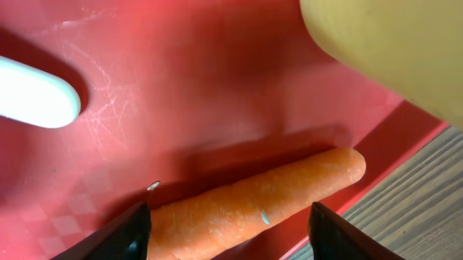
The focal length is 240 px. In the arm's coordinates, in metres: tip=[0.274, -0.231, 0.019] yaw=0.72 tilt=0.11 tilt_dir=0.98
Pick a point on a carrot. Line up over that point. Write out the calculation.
Carrot: at (252, 206)
Spot straight below the gripper: (228, 204)
Offset right in the image ≈ 0.010 m
Offset up in the image ≈ -0.001 m
Image right, in the arm's axes = (cos(yaw), sin(yaw)) = (cos(0.72), sin(0.72)) = (0.752, 0.659)
Image up, in the arm's axes = (-sin(yaw), cos(yaw)) = (-0.659, 0.752)
Move = offset right × image right + offset up × image up = 0.010 × (0.752, 0.659) + (-0.001) × (-0.659, 0.752) = (0.008, 0.006) m
Goal = tip + move = (0.274, -0.231) + (0.008, 0.006) = (0.282, -0.225) m
Length of the move = √(0.008² + 0.006²) = 0.010 m
Already lined up (within 0.02 m)? 0.010 < 0.02, so yes
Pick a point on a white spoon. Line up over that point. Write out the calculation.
White spoon: at (36, 94)
Spot straight below the gripper: (228, 204)
Offset right in the image ≈ -0.068 m
Offset up in the image ≈ 0.047 m
Image right, in the arm's axes = (cos(yaw), sin(yaw)) = (cos(0.72), sin(0.72)) = (0.752, 0.659)
Image up, in the arm's axes = (-sin(yaw), cos(yaw)) = (-0.659, 0.752)
Move = offset right × image right + offset up × image up = -0.068 × (0.752, 0.659) + 0.047 × (-0.659, 0.752) = (-0.082, -0.009) m
Goal = tip + move = (0.274, -0.231) + (-0.082, -0.009) = (0.192, -0.240) m
Length of the move = √((-0.082)² + (-0.009)²) = 0.082 m
Already lined up (within 0.02 m)? 0.082 ≥ 0.02, so no
